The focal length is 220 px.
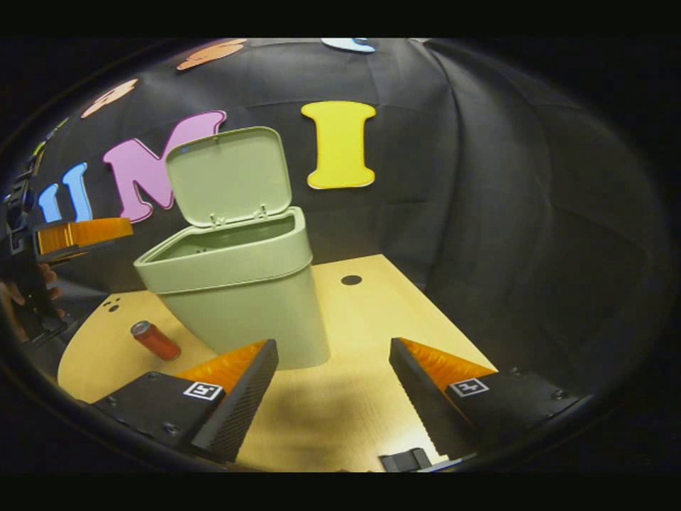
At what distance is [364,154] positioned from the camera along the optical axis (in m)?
0.47

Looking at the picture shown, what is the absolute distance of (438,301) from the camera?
2.310ft

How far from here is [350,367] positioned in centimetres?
30.3

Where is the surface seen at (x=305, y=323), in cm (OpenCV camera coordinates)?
(-4.1, 9.0, 24.1)

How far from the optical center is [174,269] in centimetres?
15.9

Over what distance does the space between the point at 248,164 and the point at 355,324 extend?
0.37m

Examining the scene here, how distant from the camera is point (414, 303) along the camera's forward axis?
44.5 cm

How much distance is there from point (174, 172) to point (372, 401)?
1.602 feet

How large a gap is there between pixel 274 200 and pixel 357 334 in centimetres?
30.3

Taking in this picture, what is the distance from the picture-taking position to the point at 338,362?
316 mm

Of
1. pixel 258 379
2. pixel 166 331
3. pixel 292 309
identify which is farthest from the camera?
pixel 166 331

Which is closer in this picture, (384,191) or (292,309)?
(292,309)

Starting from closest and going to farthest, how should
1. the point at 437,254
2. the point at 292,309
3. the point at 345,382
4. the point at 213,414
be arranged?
the point at 213,414 → the point at 292,309 → the point at 345,382 → the point at 437,254

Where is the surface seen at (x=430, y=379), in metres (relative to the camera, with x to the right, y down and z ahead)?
(0.045, 0.066, 0.080)

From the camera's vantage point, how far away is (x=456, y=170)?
1.657 feet

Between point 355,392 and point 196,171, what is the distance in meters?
0.44

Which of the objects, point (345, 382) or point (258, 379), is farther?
point (345, 382)

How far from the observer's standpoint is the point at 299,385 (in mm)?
269

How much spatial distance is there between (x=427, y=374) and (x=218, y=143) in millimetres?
356

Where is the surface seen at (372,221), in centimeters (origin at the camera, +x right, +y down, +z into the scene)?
(9.3, -11.1, 61.3)

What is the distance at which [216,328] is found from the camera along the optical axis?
0.22 meters

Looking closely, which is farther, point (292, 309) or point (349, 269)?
point (349, 269)

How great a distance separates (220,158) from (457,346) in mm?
524
